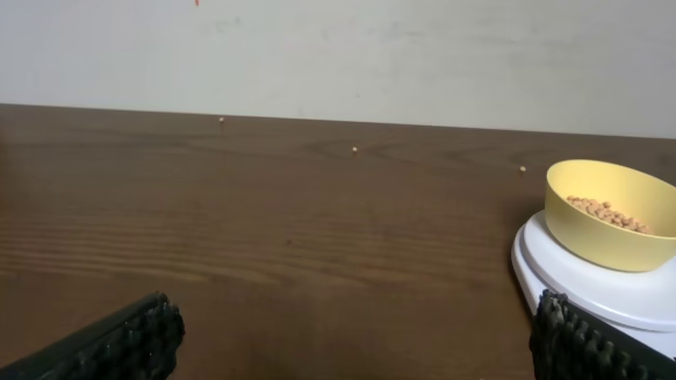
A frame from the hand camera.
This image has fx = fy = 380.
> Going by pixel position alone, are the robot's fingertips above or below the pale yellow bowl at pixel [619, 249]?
below
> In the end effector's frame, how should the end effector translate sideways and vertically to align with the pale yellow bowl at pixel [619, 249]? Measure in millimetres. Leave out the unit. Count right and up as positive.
196, -94
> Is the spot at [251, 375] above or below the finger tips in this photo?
below
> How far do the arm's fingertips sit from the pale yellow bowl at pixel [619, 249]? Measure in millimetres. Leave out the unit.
271
